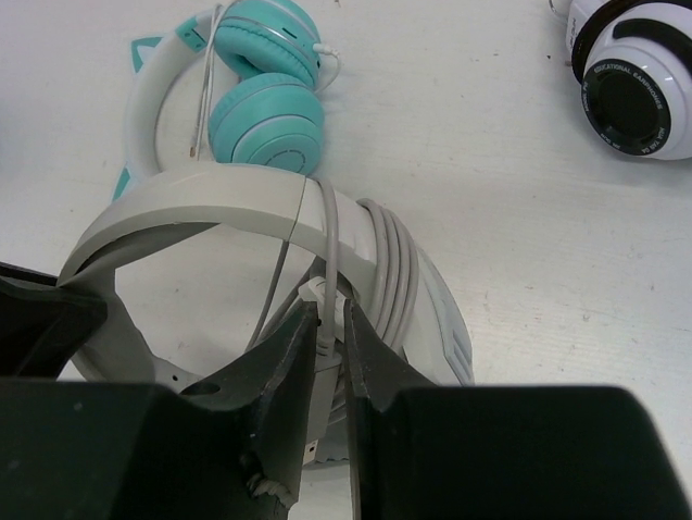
Point (206, 483) sits 5 centimetres from the camera.
Point (58, 37) sits 44 centimetres from the camera.
Point (97, 131) is at a depth of 40 centimetres.
From the viewpoint of this photo, point (447, 435) is 3 centimetres away.
From point (58, 37) to point (361, 155) it is 36 centimetres.
Between point (286, 450) and point (361, 155), the more distant from the lens is point (361, 155).
Measured from the camera, point (174, 82) is 40 centimetres away.
